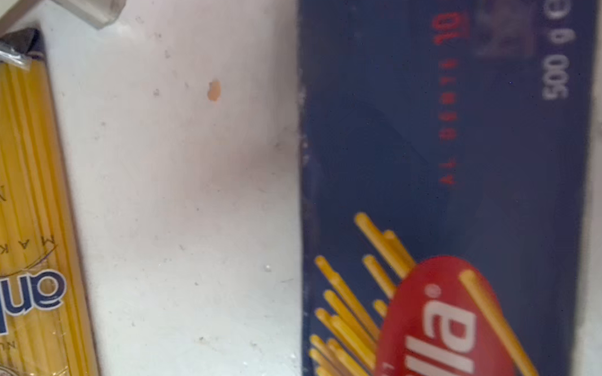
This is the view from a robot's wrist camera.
The actual distance between the spot at column 590, row 171 and the spot at column 409, row 305 is close to 0.068 metres.
The spot at column 409, row 305 sits 0.124 metres from the camera.
The estimated depth of the spot at column 362, row 339 from the camera is 0.126 metres.
